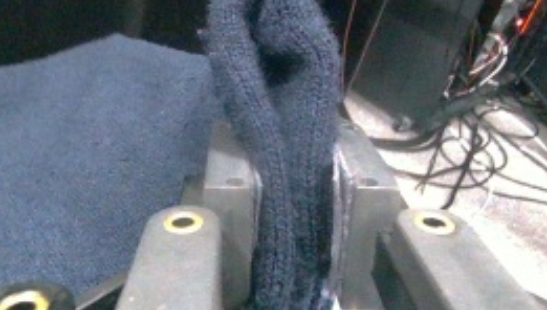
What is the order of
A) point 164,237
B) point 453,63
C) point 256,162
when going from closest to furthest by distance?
point 164,237 < point 256,162 < point 453,63

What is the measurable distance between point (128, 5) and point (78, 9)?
114 mm

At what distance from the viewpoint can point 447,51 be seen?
1.409 m

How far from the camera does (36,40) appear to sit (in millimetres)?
799

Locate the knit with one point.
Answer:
[279,130]

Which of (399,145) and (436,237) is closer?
(436,237)

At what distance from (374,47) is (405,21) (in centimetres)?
14.1

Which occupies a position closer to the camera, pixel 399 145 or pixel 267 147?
pixel 267 147

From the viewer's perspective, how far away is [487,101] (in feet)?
5.801

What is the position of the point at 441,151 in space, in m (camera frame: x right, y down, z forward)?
(0.554, -0.012, 1.544)

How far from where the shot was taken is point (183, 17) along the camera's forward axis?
3.437 ft

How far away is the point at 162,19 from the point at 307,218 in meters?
0.998

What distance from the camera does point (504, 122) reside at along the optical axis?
172.5 cm

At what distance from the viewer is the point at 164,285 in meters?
0.060

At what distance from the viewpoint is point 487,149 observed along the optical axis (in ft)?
5.191

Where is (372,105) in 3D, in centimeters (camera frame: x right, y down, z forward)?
(35.4, -17.9, 166.6)

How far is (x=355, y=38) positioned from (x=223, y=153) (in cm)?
129.3

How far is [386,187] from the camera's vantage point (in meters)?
0.081
